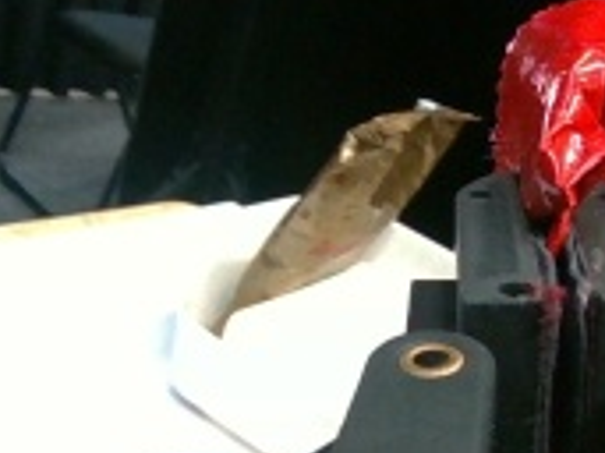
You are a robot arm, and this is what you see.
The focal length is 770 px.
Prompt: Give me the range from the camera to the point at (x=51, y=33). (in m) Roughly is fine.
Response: 2.47m.

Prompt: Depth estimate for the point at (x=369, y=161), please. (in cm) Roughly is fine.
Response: 38cm.

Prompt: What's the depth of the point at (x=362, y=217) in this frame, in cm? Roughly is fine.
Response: 41cm.

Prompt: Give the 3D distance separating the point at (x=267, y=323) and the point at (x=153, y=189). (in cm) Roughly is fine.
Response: 126cm.

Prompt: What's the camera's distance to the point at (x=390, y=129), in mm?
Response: 366mm.

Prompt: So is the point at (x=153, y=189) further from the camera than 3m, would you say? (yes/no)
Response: No.

